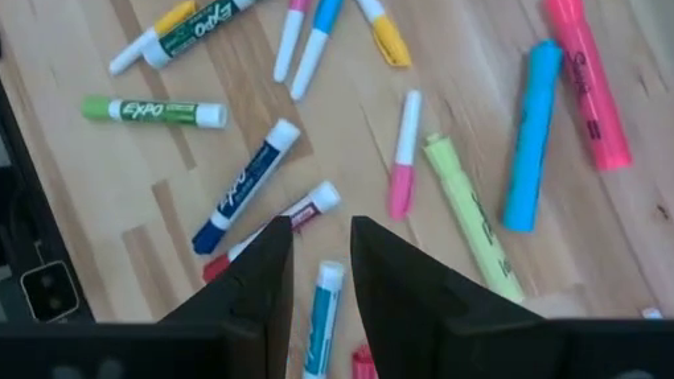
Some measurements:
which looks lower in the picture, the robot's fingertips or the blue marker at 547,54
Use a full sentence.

The robot's fingertips are lower in the picture.

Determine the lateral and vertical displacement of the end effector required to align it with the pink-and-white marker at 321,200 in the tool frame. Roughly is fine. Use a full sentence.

To line the gripper up with the pink-and-white marker at 321,200 in its own frame, it should move 1 inch right and 3 inches down.

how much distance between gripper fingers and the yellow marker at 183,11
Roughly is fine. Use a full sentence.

Right now, the yellow marker at 183,11 is 10 inches from the gripper tips.

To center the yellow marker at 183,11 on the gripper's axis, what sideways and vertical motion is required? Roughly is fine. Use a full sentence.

The alignment correction needed for the yellow marker at 183,11 in the gripper's frame is 3 inches left and 2 inches up.

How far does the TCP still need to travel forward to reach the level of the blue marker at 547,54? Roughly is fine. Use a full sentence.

The fingertips would draw level with the blue marker at 547,54 after a forward move of 7 inches.

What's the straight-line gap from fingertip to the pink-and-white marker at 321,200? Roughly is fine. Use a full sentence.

The separation between the fingertips and the pink-and-white marker at 321,200 measures 7 inches.

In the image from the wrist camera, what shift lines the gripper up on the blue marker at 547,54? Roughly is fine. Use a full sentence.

The lateral and vertical move bringing the gripper in line with the blue marker at 547,54 is 6 inches right and 1 inch up.

